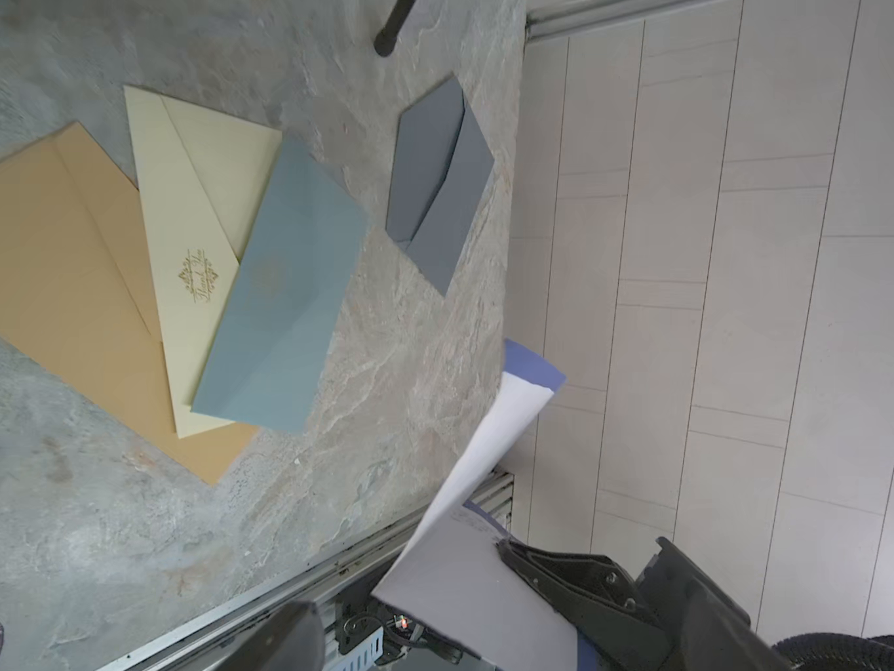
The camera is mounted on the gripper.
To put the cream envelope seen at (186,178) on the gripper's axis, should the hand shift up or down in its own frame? To aim directly at the cream envelope seen at (186,178), the end effector must shift, in its own frame, up.
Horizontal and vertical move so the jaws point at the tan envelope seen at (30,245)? 0.267 m to the left and 0.034 m up in the gripper frame.
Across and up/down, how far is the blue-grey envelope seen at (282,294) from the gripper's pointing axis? The in-plane displacement from the gripper axis to the blue-grey envelope seen at (282,294) amounts to 0.192 m to the left and 0.032 m down.
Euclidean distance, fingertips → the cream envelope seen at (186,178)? I'd put it at 0.354 m.
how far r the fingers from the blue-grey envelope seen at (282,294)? Estimated at 0.362 m.
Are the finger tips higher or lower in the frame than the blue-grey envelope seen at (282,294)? The finger tips are lower in the frame.
